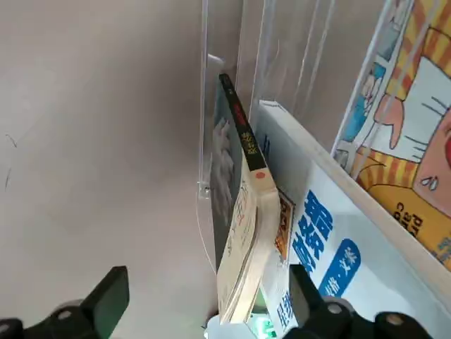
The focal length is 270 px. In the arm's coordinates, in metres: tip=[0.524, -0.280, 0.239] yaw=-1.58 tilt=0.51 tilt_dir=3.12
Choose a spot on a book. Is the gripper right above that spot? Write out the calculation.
Book: pixel (244, 197)
Spot straight below the gripper: (218, 133)
Gap right in the image ≈ 0.021 m
Gap up in the image ≈ 0.009 m (measured parallel to the ground, though from here the point appears below the landing spot)
Image right, in the arm's axes = (cos(yaw), sin(yaw)) = (cos(-1.58), sin(-1.58)) = (-0.009, -1.000)
Image up, in the arm's axes = (-sin(yaw), cos(yaw)) = (1.000, -0.009)
Move = gap right × image right + gap up × image up = 0.021 × (-0.009, -1.000) + 0.009 × (1.000, -0.009) = (0.009, -0.021) m
New position = tip + move = (0.524, -0.280) + (0.009, -0.021) = (0.533, -0.301) m
Length of the move = √(0.009² + (-0.021)²) = 0.023 m
Lined up (within 0.02 m)? 0.023 ≥ 0.02, so no
